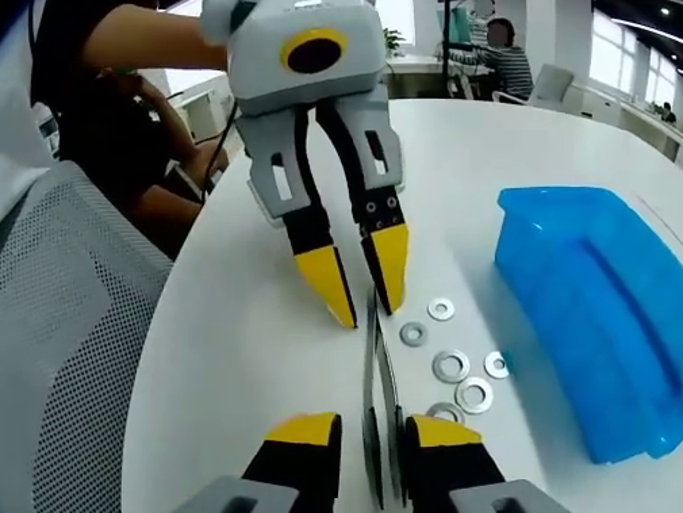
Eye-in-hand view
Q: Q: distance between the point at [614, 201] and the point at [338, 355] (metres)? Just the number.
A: 0.234
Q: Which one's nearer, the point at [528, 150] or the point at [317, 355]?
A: point at [317, 355]
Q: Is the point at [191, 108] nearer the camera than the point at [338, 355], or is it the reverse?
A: point at [338, 355]
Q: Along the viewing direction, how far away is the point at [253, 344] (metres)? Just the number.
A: 0.159
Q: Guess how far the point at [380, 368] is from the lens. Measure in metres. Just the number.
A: 0.137
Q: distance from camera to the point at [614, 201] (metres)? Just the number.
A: 0.142
